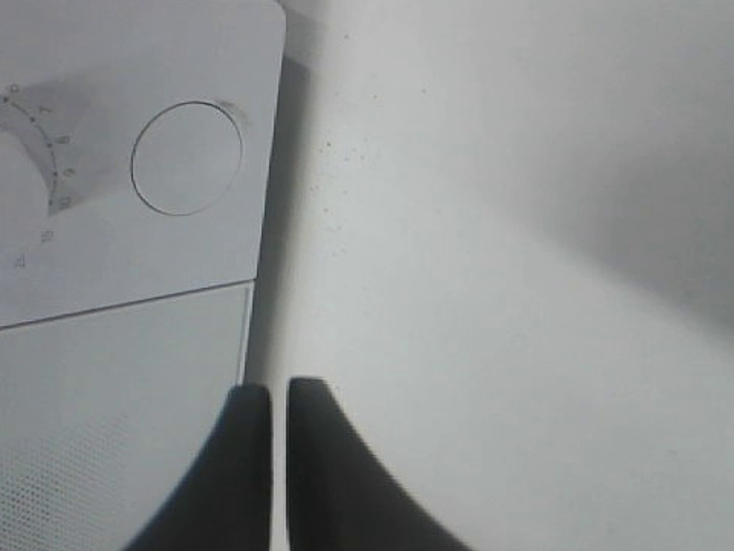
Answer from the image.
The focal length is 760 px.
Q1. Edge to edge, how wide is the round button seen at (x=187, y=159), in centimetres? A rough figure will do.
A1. Around 3 cm.

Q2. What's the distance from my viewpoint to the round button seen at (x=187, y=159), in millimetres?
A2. Around 217 mm.

